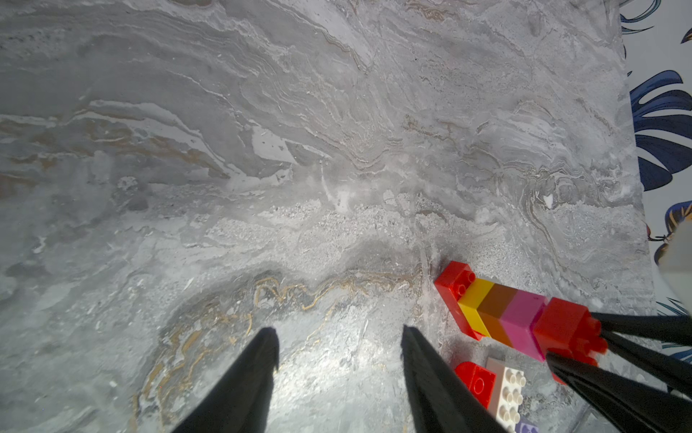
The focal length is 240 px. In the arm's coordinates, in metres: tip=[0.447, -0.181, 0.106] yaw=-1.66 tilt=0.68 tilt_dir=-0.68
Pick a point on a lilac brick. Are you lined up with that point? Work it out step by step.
Lilac brick: at (524, 309)
Where the gripper would land if lowered vertically: (289, 288)
Error right in the picture ~ 0.168 m
Error up in the picture ~ -0.018 m
Picture right, in the arm's axes = (cos(yaw), sin(yaw)) = (cos(-1.66), sin(-1.66)) = (-0.089, -0.996)
Picture up, in the arm's axes = (-sin(yaw), cos(yaw)) = (0.996, -0.089)
Move = error right * picture right + error up * picture up = 0.168 * (-0.089, -0.996) + (-0.018) * (0.996, -0.089) = (-0.033, -0.166) m
Target = tip + move = (0.447, -0.181) + (-0.033, -0.166) = (0.414, -0.347) m
Length of the move = sqrt((-0.033)**2 + (-0.166)**2) = 0.169 m
Lined up (within 0.02 m)? 0.169 >= 0.02, so no
